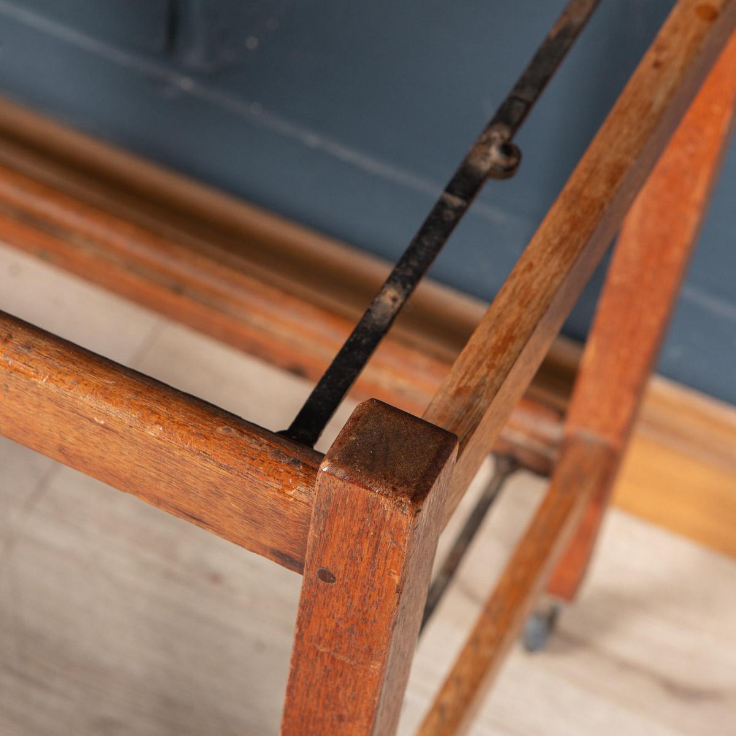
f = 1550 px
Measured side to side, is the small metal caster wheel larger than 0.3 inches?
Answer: Yes.
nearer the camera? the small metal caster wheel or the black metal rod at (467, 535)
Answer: black metal rod
